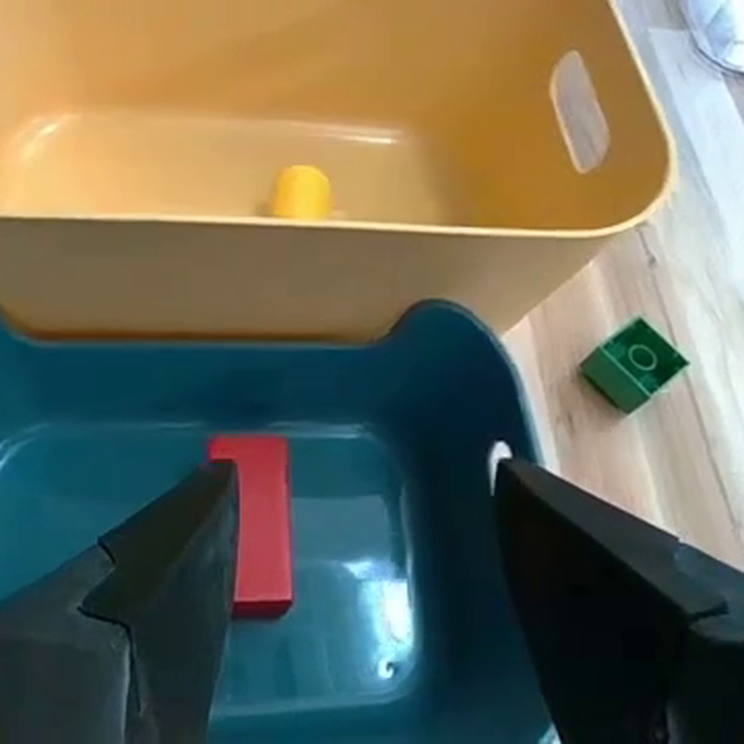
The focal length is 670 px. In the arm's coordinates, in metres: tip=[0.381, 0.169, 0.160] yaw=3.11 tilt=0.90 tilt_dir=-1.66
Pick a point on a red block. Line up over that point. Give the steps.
Red block: at (265, 592)
Where the gripper would land: (293, 644)
Gap right in the picture ≈ -0.011 m
Gap up in the picture ≈ 0.012 m
Picture right, in the arm's axes = (cos(yaw), sin(yaw)) = (cos(3.11), sin(3.11)) = (-1.000, 0.032)
Picture up, in the arm's axes = (-sin(yaw), cos(yaw)) = (-0.032, -1.000)
Move = gap right × picture right + gap up × picture up = -0.011 × (-1.000, 0.032) + 0.012 × (-0.032, -1.000) = (0.011, -0.012) m
Target = tip + move = (0.381, 0.169) + (0.011, -0.012) = (0.392, 0.157) m
Length of the move = √(0.011² + (-0.012)²) = 0.016 m
Already lined up (within 0.02 m)? 0.016 < 0.02, so yes
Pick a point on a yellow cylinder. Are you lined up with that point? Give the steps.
Yellow cylinder: at (302, 189)
Where the gripper would land: (293, 644)
Gap right in the picture ≈ -0.001 m
Gap up in the picture ≈ 0.194 m
Picture right, in the arm's axes = (cos(yaw), sin(yaw)) = (cos(3.11), sin(3.11)) = (-1.000, 0.032)
Picture up, in the arm's axes = (-sin(yaw), cos(yaw)) = (-0.032, -1.000)
Move = gap right × picture right + gap up × picture up = -0.001 × (-1.000, 0.032) + 0.194 × (-0.032, -1.000) = (-0.005, -0.194) m
Target = tip + move = (0.381, 0.169) + (-0.005, -0.194) = (0.376, -0.025) m
Length of the move = √((-0.005)² + (-0.194)²) = 0.194 m
Lined up (within 0.02 m)? 0.194 ≥ 0.02, so no
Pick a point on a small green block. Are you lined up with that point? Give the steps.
Small green block: at (633, 364)
Where the gripper would land: (293, 644)
Gap right in the picture ≈ 0.150 m
Gap up in the picture ≈ 0.119 m
Picture right, in the arm's axes = (cos(yaw), sin(yaw)) = (cos(3.11), sin(3.11)) = (-1.000, 0.032)
Picture up, in the arm's axes = (-sin(yaw), cos(yaw)) = (-0.032, -1.000)
Move = gap right × picture right + gap up × picture up = 0.150 × (-1.000, 0.032) + 0.119 × (-0.032, -1.000) = (-0.154, -0.114) m
Target = tip + move = (0.381, 0.169) + (-0.154, -0.114) = (0.227, 0.055) m
Length of the move = √((-0.154)² + (-0.114)²) = 0.192 m
Lined up (within 0.02 m)? 0.192 ≥ 0.02, so no
